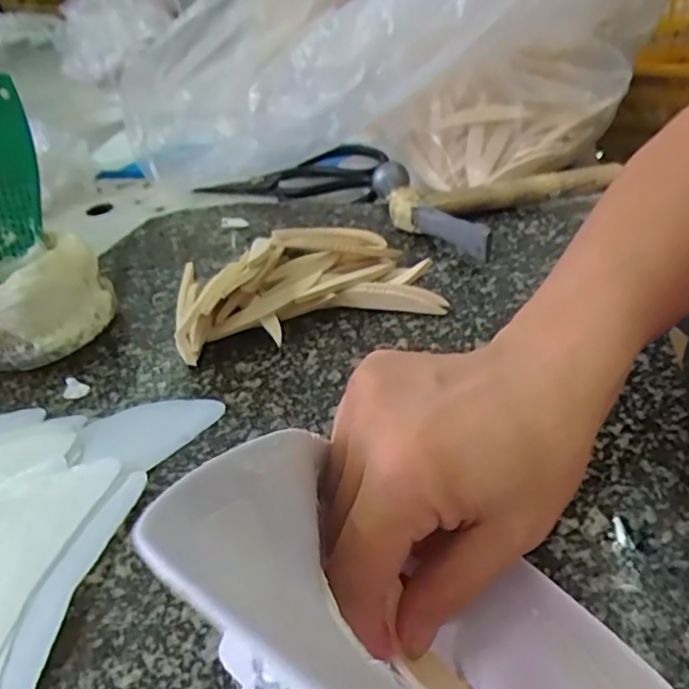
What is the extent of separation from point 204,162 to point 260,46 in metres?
0.20

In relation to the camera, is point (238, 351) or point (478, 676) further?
point (238, 351)

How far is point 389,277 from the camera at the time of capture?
370mm

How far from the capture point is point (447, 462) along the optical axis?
0.16 m

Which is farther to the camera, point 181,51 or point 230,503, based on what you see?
point 181,51

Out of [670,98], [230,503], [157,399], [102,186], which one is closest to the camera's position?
[230,503]

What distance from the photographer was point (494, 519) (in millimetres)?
165

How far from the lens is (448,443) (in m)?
0.16

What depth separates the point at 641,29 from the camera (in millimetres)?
540

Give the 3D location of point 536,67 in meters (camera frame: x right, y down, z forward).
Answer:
(0.160, -0.231, 0.492)

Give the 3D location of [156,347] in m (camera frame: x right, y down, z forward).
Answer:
(-0.111, 0.002, 0.351)

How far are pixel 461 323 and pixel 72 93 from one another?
3.331ft

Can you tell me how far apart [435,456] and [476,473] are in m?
0.01

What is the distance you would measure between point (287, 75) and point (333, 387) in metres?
0.31

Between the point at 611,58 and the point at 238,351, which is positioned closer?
the point at 238,351

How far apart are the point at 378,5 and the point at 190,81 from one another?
8.81 inches

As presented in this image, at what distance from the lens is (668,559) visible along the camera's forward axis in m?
0.22

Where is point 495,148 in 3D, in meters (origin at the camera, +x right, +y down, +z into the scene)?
(0.119, -0.155, 0.468)

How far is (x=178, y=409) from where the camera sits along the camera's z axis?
1.001ft

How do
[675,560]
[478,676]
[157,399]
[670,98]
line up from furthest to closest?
[670,98]
[157,399]
[675,560]
[478,676]

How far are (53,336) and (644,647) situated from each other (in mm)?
313

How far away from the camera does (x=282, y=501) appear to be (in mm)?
150

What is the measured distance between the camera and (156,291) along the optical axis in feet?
1.30
